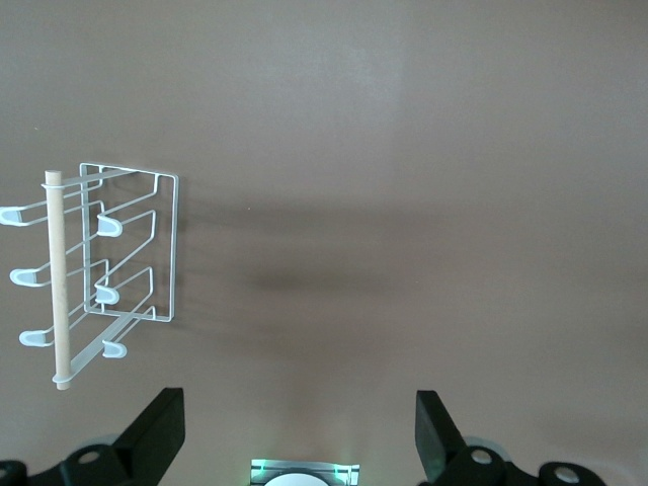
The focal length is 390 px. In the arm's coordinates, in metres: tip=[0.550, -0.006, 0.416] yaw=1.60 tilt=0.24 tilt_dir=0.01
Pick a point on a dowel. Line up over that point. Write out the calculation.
Dowel: at (53, 176)
Where the gripper would land: (320, 197)
Gap right in the picture ≈ -0.259 m
Gap up in the picture ≈ 0.061 m
Picture right, in the arm's axes = (cos(yaw), sin(yaw)) = (cos(1.60), sin(1.60)) = (-0.029, 1.000)
Picture up, in the arm's axes = (-sin(yaw), cos(yaw)) = (-1.000, -0.029)
Move = gap right × picture right + gap up × picture up = -0.259 × (-0.029, 1.000) + 0.061 × (-1.000, -0.029) = (-0.053, -0.261) m
Target = tip + move = (0.550, -0.006) + (-0.053, -0.261) = (0.497, -0.267) m
Length of the move = √((-0.053)² + (-0.261)²) = 0.266 m
Lined up to begin with (within 0.02 m)? 0.266 ≥ 0.02, so no
